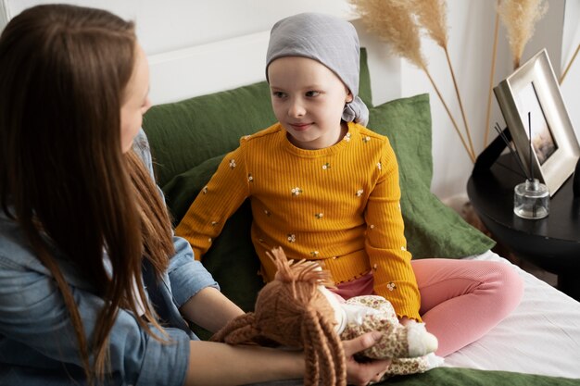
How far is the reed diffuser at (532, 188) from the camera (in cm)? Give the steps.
Edge pixels: (530, 111), (526, 219)
Physical span ≈ 28.2 cm
Span in the image = sqrt((530 - 526)^2 + (219 - 111)^2) = 108 px
Focal length ≈ 740 px
Depth = focal length * physical span / span in the image = 740 * 28.2 / 108 = 193.2 cm
